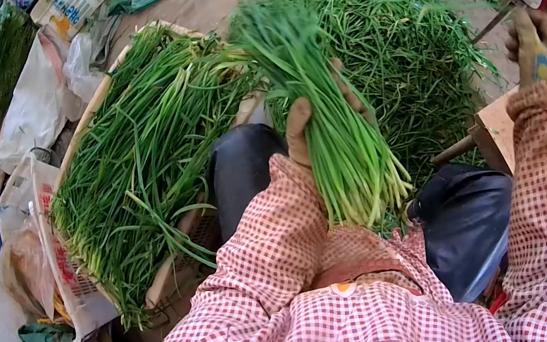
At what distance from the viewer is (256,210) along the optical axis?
351mm

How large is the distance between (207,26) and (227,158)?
90.9 cm

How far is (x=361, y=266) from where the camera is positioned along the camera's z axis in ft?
1.113

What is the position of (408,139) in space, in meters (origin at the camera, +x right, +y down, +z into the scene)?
(0.418, -0.102, 0.754)

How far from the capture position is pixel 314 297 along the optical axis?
25.7cm

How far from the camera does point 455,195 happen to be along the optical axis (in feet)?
1.340

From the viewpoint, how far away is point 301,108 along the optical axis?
291 millimetres

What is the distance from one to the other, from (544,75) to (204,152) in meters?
0.519

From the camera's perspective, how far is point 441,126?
0.776 meters

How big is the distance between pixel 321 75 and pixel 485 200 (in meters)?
0.358

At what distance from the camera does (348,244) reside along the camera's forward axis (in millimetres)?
407

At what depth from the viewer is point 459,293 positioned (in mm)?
324

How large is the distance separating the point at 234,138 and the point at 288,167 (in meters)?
0.132

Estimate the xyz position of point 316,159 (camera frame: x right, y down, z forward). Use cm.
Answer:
(5.0, -1.3, 30.9)

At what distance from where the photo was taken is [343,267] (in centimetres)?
34.3

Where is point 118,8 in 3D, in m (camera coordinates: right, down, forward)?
(-0.950, -0.906, 1.140)

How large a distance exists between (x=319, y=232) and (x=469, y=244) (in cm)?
26.0
